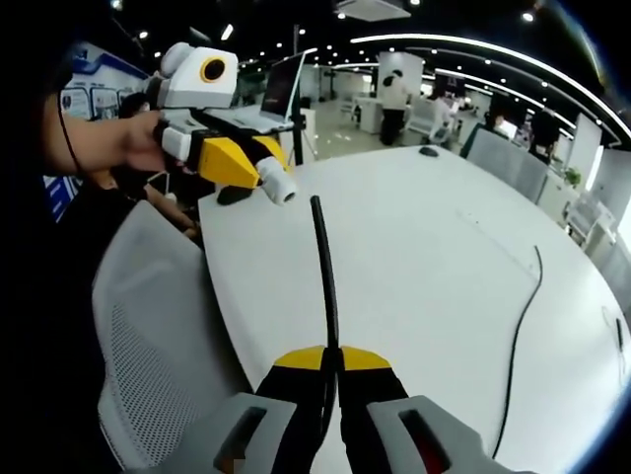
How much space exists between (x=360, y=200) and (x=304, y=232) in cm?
17.4

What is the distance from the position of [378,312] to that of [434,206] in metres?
0.356

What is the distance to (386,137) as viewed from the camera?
3104mm

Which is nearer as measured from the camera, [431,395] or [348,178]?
[431,395]

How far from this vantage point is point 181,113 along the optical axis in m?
0.124

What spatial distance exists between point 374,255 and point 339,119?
466.0 cm

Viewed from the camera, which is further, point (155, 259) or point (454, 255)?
point (454, 255)

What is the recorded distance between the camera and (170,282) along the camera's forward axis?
0.835 feet

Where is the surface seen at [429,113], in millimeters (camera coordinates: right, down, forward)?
(1388, -1766, 2109)

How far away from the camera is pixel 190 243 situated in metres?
0.362

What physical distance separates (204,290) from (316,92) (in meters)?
6.012

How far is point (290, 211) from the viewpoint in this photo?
0.461 metres

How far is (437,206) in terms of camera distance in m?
0.491

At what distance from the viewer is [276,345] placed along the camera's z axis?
247 millimetres

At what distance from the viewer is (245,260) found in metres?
0.355

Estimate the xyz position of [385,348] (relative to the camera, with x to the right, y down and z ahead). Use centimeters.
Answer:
(8.0, 13.4, 24.4)

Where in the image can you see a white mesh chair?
(149, 336)

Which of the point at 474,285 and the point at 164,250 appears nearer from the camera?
the point at 164,250
